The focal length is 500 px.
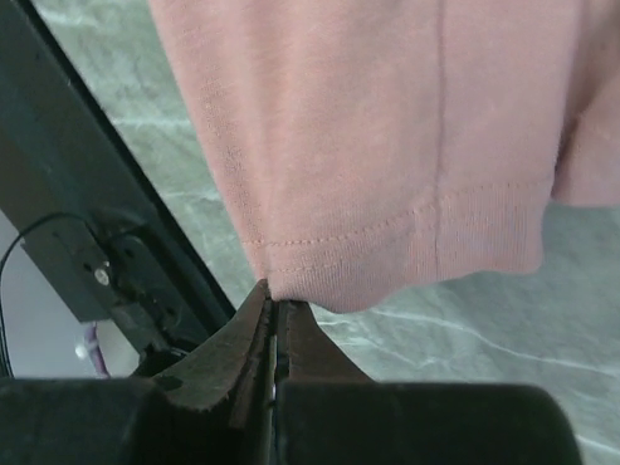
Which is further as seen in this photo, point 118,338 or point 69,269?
point 118,338

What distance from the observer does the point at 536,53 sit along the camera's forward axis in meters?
0.133

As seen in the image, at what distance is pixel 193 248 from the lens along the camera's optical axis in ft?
0.837

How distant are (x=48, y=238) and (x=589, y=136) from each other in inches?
11.09

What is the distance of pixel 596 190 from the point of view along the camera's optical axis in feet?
0.500

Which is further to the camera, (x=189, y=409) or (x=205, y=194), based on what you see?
(x=205, y=194)

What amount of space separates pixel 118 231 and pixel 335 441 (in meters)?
0.254

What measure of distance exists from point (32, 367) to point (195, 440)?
432 millimetres

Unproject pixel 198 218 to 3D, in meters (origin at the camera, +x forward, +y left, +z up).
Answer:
(0.240, 0.055, 0.007)

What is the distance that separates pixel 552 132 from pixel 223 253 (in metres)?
0.160

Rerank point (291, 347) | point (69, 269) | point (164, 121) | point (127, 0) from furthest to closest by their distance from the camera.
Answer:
point (69, 269), point (164, 121), point (127, 0), point (291, 347)

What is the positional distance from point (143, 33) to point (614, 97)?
166mm

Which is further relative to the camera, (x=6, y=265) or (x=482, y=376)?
(x=6, y=265)

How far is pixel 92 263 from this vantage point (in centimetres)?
28.4

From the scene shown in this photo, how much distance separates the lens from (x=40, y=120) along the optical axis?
241 millimetres

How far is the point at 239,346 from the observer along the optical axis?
9.2cm

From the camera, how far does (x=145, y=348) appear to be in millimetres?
294

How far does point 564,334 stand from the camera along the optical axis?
19.8cm

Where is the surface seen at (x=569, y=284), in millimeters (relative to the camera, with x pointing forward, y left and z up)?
(185, -96, -19)

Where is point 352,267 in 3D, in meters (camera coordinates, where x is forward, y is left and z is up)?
(0.138, -0.012, -0.010)

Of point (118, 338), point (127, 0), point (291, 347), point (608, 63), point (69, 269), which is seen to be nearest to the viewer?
point (291, 347)

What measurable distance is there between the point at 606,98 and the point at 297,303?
0.332 ft

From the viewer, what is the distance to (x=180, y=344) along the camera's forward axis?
11.04 inches
